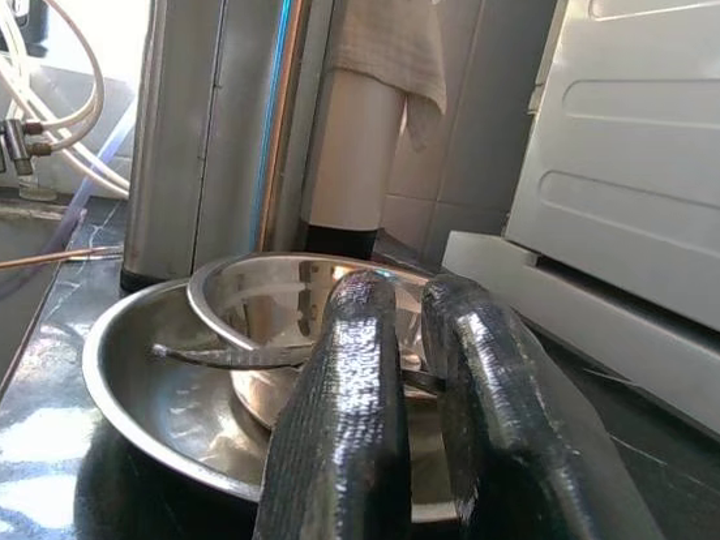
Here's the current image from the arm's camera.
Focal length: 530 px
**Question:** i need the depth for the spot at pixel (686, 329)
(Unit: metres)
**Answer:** 0.383 m

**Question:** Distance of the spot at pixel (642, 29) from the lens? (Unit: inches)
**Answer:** 16.5 in

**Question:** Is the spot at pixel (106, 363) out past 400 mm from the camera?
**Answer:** No

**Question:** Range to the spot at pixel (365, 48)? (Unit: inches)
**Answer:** 17.4 in

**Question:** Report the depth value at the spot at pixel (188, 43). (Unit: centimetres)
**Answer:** 29.0 cm

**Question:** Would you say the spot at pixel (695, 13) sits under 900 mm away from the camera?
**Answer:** Yes

